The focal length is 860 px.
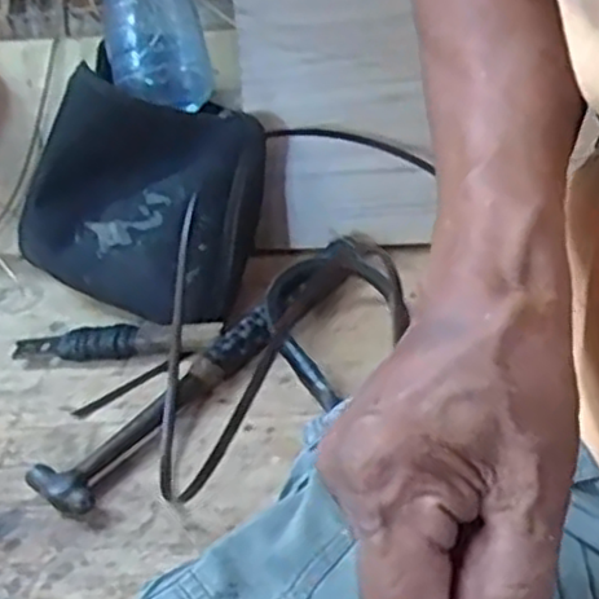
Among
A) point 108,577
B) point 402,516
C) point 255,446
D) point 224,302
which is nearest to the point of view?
point 402,516

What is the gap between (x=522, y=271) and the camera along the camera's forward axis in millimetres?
259

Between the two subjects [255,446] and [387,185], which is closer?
[255,446]

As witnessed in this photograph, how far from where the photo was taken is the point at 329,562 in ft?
1.17

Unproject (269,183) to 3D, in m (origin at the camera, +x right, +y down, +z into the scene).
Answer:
(-0.024, -0.096, 0.712)

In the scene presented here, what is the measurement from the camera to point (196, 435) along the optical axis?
0.58m

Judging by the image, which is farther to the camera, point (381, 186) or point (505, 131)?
point (381, 186)

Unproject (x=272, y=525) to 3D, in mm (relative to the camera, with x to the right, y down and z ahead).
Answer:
(-12, 99, 380)

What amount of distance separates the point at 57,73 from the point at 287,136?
22.5 cm

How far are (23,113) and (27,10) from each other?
0.387 ft

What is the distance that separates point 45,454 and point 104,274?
0.508 feet

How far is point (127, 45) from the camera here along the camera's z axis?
673 mm

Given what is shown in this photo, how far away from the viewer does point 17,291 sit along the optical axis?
751 millimetres

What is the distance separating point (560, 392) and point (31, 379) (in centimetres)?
49.9

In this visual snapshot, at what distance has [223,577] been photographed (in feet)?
1.20

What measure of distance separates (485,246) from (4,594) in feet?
1.21

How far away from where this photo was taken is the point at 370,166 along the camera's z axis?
70.4 cm

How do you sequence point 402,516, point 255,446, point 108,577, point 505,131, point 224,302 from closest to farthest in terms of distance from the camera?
1. point 402,516
2. point 505,131
3. point 108,577
4. point 255,446
5. point 224,302

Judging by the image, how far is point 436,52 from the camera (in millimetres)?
337

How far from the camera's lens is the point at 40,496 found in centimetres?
54.9

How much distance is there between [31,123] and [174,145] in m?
0.17

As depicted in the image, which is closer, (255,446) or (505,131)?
(505,131)

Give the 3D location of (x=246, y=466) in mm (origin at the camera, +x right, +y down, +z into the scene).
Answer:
(-34, 106, 553)
